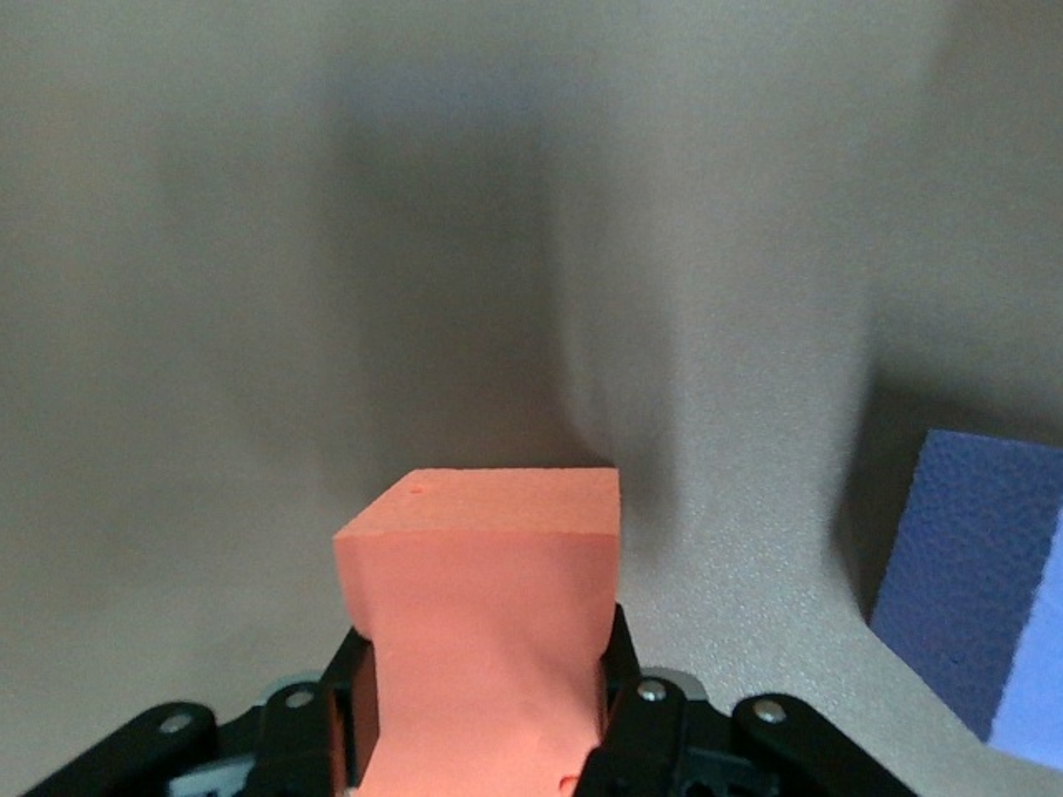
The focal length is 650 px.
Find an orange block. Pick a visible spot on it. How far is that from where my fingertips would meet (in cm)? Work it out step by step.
Where the fingertips would meet: at (492, 635), depth: about 16.4 cm
Orange block: at (477, 573), depth: about 13.0 cm
Ahead = object depth - fingertip depth = 13.0 - 16.4 = -3.4 cm
Right of the fingertips: about -0.1 cm
Down from the fingertips: about -2.5 cm
Distance = sqrt(ahead^2 + right^2 + down^2) = sqrt((-3.4)^2 + (-0.1)^2 + (-2.5)^2) = 4.2 cm
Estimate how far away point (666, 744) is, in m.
0.10
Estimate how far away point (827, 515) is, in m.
0.18
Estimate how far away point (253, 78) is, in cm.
19.7
